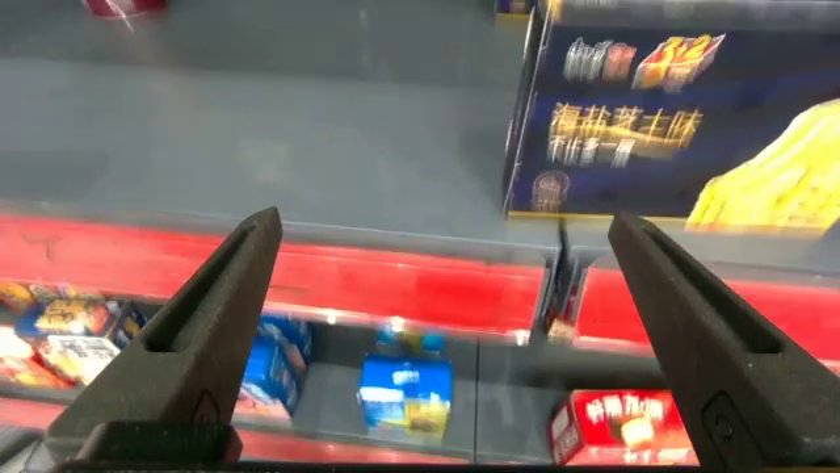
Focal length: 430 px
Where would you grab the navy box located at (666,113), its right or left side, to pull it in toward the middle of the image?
left
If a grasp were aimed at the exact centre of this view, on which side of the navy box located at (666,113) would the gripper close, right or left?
left
